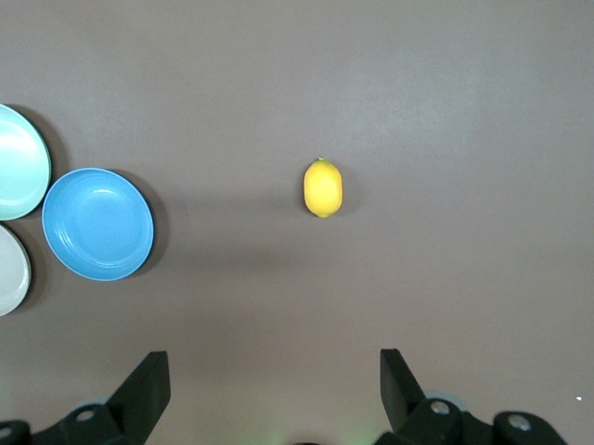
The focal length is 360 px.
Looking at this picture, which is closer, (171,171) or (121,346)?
(171,171)

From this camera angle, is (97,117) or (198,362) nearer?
(97,117)

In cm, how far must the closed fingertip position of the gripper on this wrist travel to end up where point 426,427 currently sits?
8.2

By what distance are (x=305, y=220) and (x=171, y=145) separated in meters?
0.257

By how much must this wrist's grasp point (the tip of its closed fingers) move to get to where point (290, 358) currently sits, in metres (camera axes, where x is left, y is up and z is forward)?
(0.006, -0.188, 0.497)

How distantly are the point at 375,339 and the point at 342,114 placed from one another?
0.393m

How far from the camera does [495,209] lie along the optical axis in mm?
578

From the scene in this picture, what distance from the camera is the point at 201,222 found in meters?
0.620

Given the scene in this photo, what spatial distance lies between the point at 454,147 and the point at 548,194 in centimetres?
16.9

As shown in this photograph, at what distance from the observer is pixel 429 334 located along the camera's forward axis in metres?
0.629

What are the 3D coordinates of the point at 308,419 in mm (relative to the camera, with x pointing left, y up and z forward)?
(-18, -375, 684)

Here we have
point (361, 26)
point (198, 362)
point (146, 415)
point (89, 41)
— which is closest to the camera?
point (146, 415)

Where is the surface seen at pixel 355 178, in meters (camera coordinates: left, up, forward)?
(-0.092, 0.074, 0.586)

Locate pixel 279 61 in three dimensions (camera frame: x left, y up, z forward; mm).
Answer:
(30, 253, 558)

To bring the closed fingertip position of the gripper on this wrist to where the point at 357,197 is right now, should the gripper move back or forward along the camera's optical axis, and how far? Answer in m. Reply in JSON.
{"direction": "forward", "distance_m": 0.428}

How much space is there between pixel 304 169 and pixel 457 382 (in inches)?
18.52

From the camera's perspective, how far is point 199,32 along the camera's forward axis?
0.559 m

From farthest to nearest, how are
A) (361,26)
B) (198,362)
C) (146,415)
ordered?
(198,362) > (361,26) > (146,415)

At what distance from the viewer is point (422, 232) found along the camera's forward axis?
0.594 m

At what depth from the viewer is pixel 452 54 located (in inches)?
21.11

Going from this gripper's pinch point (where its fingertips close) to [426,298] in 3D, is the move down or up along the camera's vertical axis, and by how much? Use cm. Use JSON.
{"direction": "down", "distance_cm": 6.8}

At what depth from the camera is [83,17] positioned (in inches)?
22.32

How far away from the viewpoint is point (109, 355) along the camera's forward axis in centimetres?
69.0

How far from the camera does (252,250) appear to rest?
0.624 m

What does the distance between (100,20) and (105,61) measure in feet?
0.200

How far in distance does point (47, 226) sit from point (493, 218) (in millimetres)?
751

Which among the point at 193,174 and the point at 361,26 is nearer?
the point at 361,26
